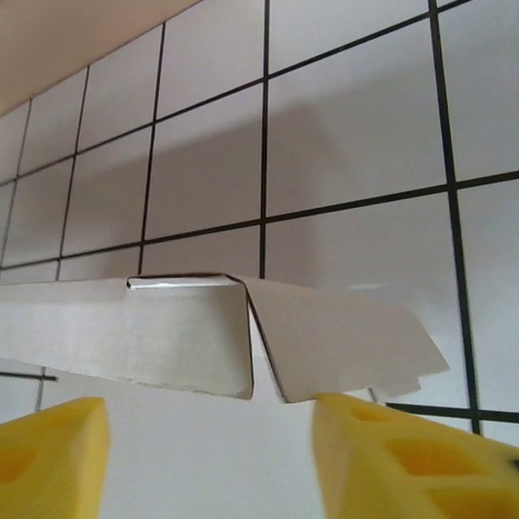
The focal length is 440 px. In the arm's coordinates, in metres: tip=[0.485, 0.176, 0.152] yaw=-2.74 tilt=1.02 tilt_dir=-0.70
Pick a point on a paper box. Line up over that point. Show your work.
Paper box: pixel (175, 330)
Going straight down, the gripper lands at: (389, 427)
Error right in the image ~ -0.012 m
Error up in the image ~ 0.021 m
Image right, in the arm's axes = (cos(yaw), sin(yaw)) = (cos(-2.74), sin(-2.74)) = (-0.920, -0.391)
Image up, in the arm's axes = (-sin(yaw), cos(yaw)) = (0.391, -0.920)
Move = error right * image right + error up * image up = -0.012 * (-0.920, -0.391) + 0.021 * (0.391, -0.920) = (0.019, -0.015) m
New position = tip + move = (0.485, 0.176) + (0.019, -0.015) = (0.504, 0.161) m
Distance to move = sqrt(0.019**2 + (-0.015)**2) = 0.024 m
Lined up to begin with (within 0.02 m)? 0.024 >= 0.02, so no
